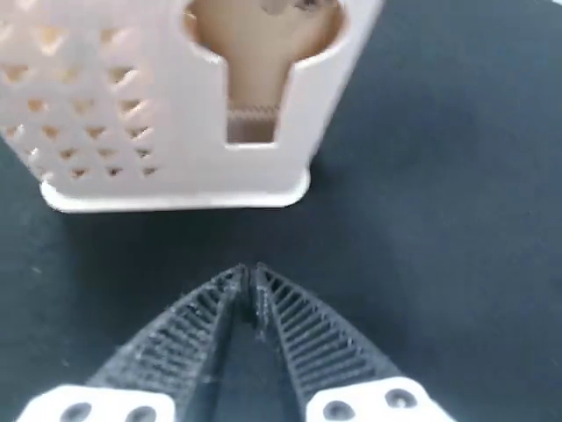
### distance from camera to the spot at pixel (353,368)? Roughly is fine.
86 millimetres

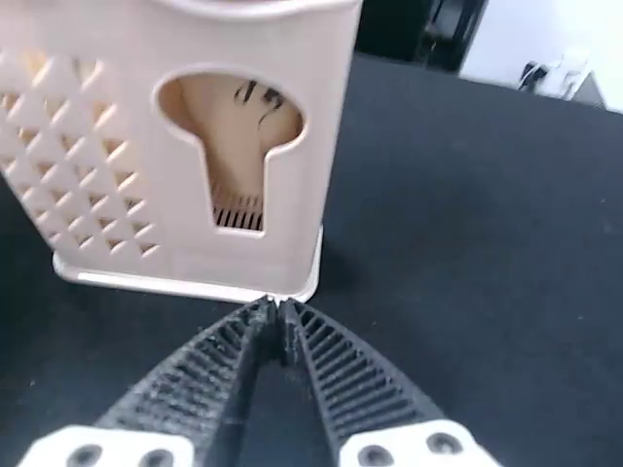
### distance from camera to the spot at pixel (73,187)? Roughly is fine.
174 millimetres

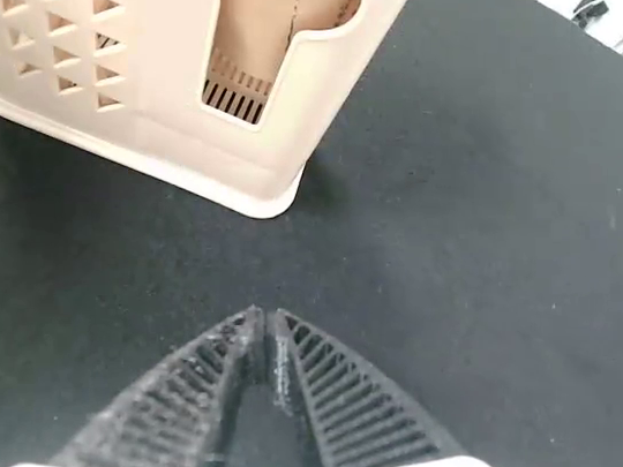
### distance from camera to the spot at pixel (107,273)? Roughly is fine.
198 millimetres

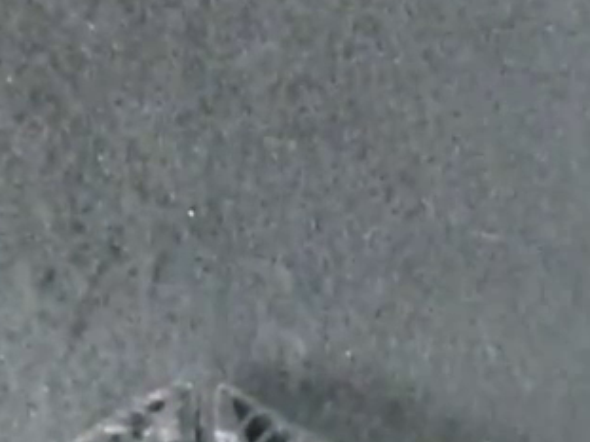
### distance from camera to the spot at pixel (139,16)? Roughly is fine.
139 millimetres

